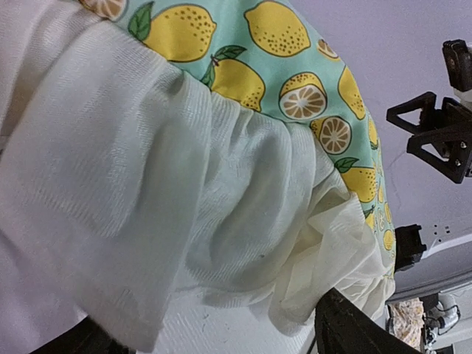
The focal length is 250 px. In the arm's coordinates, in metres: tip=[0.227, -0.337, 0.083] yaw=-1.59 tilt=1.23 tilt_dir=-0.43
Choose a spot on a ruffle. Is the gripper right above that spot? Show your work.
Ruffle: at (147, 185)
Where the gripper would land: (211, 303)
Gap right in the picture ≈ -0.050 m
Gap up in the picture ≈ 0.028 m
Picture right, in the arm's axes = (cos(yaw), sin(yaw)) = (cos(-1.59), sin(-1.59)) = (-0.019, -1.000)
Picture up, in the arm's axes = (-sin(yaw), cos(yaw)) = (1.000, -0.019)
Move = gap right · picture right + gap up · picture up = -0.050 · (-0.019, -1.000) + 0.028 · (1.000, -0.019) = (0.029, 0.049) m
Goal = tip + move = (0.227, -0.337) + (0.029, 0.049) = (0.256, -0.288) m
Distance to move = √(0.029² + 0.049²) = 0.057 m
Lined up (within 0.02 m)? 0.057 ≥ 0.02, so no
